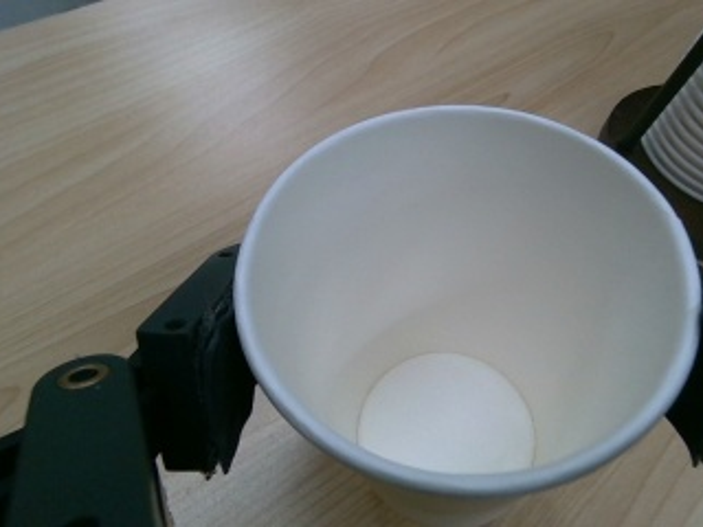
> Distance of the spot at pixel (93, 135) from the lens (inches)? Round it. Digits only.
9
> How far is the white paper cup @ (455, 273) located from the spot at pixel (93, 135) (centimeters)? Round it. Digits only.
19
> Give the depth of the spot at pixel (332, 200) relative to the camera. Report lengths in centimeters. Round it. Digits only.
10
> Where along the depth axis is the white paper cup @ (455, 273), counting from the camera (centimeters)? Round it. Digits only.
12
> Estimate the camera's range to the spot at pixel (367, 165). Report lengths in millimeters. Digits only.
97
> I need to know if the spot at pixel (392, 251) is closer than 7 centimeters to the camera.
No.
